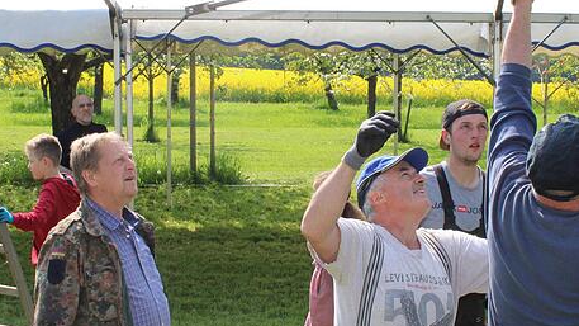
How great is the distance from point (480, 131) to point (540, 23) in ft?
15.0

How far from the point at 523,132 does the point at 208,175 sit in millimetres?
13788

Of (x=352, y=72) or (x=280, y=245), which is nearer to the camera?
(x=280, y=245)

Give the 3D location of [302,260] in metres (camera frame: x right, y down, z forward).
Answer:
(0.13, 1.00, 10.10)

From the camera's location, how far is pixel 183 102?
36293 millimetres

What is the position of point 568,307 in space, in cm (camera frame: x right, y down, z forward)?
(70, 37, 251)

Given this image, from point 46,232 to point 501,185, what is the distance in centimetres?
329

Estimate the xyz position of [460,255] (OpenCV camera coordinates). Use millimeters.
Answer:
(545, 295, 3161)

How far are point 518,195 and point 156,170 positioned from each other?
1375cm

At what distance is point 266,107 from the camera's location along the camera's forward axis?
33879 millimetres

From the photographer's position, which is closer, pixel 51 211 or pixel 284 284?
pixel 51 211

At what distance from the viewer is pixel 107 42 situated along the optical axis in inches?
320

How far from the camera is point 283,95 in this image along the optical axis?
35.7 metres

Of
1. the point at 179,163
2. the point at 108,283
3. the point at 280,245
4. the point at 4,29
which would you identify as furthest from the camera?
the point at 179,163

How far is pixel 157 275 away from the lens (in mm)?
3489

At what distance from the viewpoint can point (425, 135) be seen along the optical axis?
87.8 ft

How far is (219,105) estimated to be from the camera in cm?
3390

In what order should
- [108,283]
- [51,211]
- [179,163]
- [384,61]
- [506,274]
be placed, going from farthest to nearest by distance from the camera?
[179,163]
[384,61]
[51,211]
[108,283]
[506,274]

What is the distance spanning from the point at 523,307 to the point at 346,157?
610 millimetres

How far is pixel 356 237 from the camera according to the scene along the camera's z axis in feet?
9.44

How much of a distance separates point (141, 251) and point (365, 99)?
31.4m

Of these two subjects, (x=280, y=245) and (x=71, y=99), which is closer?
(x=280, y=245)

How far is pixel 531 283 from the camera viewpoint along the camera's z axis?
2.54 metres
